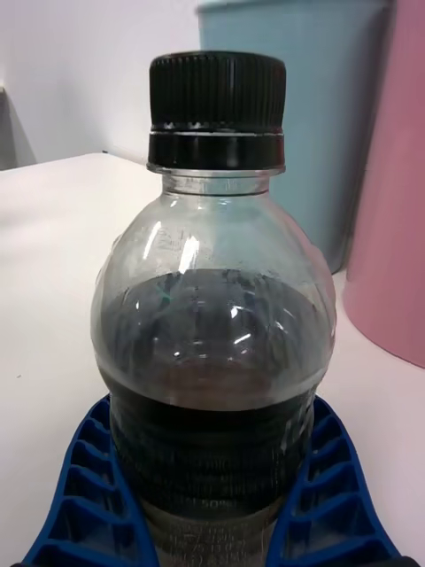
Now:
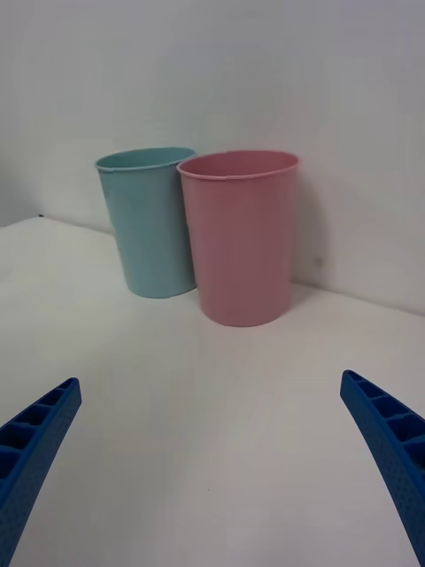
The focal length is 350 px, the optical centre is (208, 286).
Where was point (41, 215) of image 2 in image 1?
[104, 151]
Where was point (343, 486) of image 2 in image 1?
out of view
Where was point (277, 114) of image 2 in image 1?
out of view
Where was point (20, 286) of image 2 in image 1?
[53, 232]
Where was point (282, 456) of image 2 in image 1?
out of view
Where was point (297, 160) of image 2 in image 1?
out of view
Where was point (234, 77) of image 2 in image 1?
out of view
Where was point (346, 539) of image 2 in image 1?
out of view
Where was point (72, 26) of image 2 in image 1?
out of view
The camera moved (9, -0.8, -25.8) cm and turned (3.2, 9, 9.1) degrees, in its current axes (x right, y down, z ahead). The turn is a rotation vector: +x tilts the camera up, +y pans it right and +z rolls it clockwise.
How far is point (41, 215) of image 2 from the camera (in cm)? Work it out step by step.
Same point in image 1: (104, 151)
Lens distortion: small
With the camera's turn undone = (104, 151) rotated by (-3.2, -9, -9.1) degrees = (24, 188)
Shift in y = 188 - 215 = -27 px
Pixels from centre = 188 - 286 = -98 px
Depth = (focal length * move down - pixels from centre * move ahead) / shift = (350 * (-0.8) - (-98) * (-25.8)) / (-27) = (-280 - 2528.4) / (-27) = -2808.4 / (-27) = 104.0 cm
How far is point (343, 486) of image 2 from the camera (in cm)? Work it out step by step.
Same point in image 1: out of view, so can't triangulate
Estimated depth: about 30.5 cm
